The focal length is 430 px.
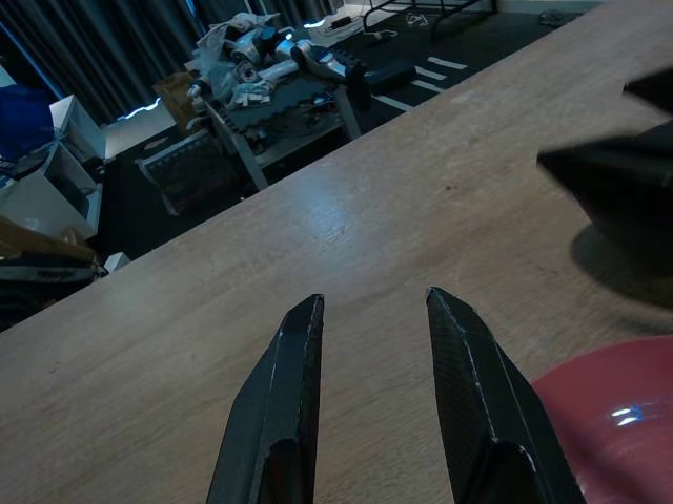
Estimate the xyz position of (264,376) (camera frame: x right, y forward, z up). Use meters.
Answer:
(-0.013, 0.075, -0.022)

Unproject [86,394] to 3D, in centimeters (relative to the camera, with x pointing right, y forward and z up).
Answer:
(-20.0, 33.7, -11.4)

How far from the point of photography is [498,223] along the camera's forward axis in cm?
32.1

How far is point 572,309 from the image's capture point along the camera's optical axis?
0.248 metres

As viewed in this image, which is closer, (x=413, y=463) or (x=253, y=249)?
(x=413, y=463)

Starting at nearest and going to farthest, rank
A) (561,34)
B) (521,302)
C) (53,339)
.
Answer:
(521,302) → (53,339) → (561,34)

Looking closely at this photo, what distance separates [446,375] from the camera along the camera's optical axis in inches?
3.44

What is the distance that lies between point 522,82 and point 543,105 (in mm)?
66

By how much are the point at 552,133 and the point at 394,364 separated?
261 mm

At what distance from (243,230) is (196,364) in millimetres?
158

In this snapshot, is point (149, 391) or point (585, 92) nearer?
point (149, 391)

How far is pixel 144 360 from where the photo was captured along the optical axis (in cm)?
34.4

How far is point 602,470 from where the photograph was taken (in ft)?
0.574

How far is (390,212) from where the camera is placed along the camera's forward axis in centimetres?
37.7

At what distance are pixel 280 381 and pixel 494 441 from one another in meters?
0.035

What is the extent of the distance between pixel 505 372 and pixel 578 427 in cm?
15.2

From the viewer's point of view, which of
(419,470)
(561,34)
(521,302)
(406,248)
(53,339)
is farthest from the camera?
(561,34)

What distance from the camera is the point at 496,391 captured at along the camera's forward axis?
7.2 centimetres

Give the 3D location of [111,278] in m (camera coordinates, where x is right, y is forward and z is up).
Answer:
(-0.243, 0.456, -0.031)

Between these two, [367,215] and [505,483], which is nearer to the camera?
[505,483]

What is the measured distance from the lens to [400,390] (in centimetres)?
24.8

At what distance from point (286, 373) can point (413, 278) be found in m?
0.243

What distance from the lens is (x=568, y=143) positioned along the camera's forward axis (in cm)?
36.3
